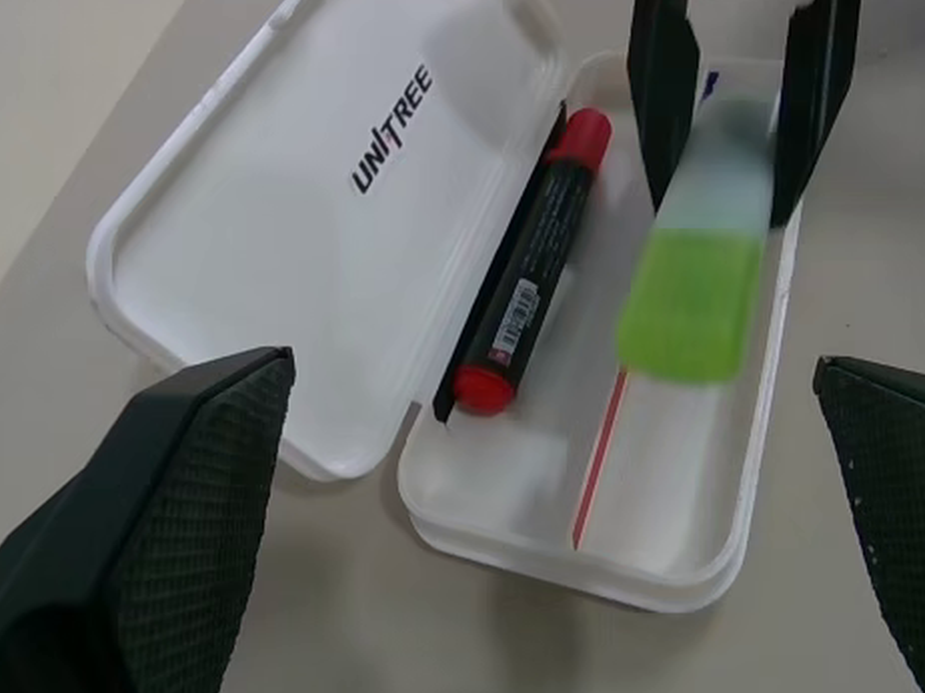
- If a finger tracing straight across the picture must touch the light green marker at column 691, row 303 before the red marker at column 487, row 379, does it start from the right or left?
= right
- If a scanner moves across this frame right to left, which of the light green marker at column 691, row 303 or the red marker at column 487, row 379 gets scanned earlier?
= the light green marker
